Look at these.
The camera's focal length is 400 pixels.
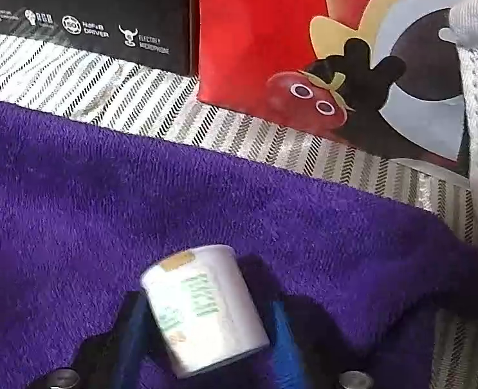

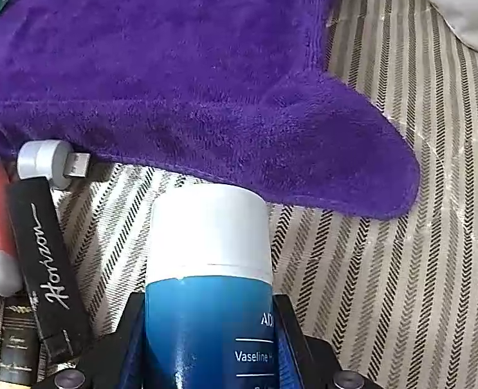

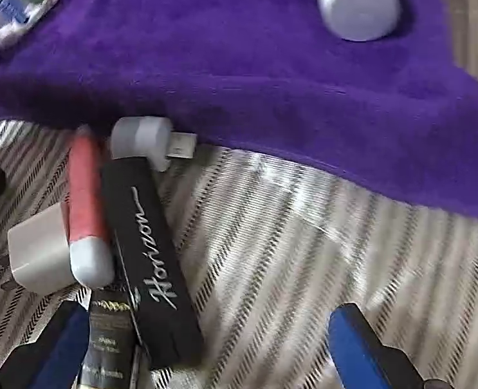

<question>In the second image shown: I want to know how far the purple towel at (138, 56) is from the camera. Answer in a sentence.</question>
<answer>I'd estimate 0.209 metres.</answer>
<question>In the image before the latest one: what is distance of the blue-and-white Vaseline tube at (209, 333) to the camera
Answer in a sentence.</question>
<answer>The blue-and-white Vaseline tube at (209, 333) sits about 0.089 metres away.</answer>
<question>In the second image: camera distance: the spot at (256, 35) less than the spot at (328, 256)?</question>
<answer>Nope.</answer>
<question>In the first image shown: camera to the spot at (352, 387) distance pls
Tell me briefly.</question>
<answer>Approximately 0.071 metres.</answer>
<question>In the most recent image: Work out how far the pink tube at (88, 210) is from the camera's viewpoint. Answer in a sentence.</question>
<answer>That's 0.140 metres.</answer>
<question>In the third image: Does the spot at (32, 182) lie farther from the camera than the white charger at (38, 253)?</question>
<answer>Yep.</answer>
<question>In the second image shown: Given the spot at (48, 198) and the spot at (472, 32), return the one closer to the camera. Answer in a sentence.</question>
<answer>The spot at (48, 198) sits closer.</answer>
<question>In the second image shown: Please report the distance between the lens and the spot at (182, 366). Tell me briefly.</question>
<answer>About 0.087 metres from the camera.</answer>
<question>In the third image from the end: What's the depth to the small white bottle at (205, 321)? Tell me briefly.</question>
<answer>0.096 metres from the camera.</answer>
